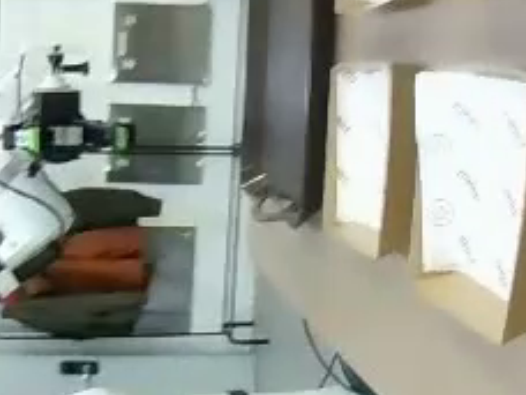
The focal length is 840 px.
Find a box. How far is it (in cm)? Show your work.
Position in the image: (462, 292)
Edge pixels: (484, 333), (494, 72)
Apparent span = √((494 - 484)² + (333 - 72)²) = 261 px
Actual span ≈ 14.9 cm
Distance from the camera = focal length · actual span / apparent span = 840 · 14.9 / 261 = 48.0 cm
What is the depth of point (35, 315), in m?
4.296
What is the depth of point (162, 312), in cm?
445.6
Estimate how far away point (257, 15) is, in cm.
107.8
